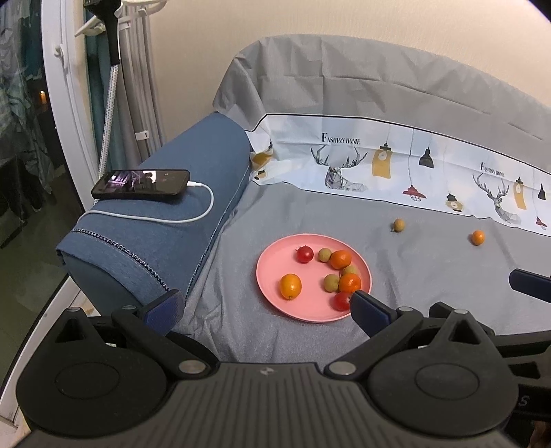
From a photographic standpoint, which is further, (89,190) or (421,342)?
(89,190)

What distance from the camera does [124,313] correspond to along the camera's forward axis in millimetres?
85

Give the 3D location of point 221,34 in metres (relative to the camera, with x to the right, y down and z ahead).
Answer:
(-0.179, -0.735, 0.742)

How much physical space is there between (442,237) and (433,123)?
0.39 metres

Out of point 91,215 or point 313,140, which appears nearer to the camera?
point 91,215

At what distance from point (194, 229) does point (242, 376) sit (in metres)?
0.35

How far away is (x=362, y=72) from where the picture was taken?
614 millimetres

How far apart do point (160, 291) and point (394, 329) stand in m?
0.28

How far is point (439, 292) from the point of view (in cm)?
39.5

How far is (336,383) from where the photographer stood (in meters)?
0.05

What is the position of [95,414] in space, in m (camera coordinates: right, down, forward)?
(-0.038, 0.040, 0.035)

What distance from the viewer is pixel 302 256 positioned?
45.4cm

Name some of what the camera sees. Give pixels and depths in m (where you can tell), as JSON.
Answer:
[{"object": "pink plate", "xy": [271, 289], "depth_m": 0.406}, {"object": "black phone", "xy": [141, 184], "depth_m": 0.356}, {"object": "small orange", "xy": [477, 237], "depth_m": 0.480}, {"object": "blue sofa armrest", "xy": [165, 227], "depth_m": 0.329}, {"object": "printed cloth band", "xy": [395, 165]}]

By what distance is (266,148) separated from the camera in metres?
0.69

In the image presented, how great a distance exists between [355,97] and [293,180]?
1.041 ft

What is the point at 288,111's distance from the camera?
2.296ft

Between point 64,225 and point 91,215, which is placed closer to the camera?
point 91,215

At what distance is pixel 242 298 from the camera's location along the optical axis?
396 mm
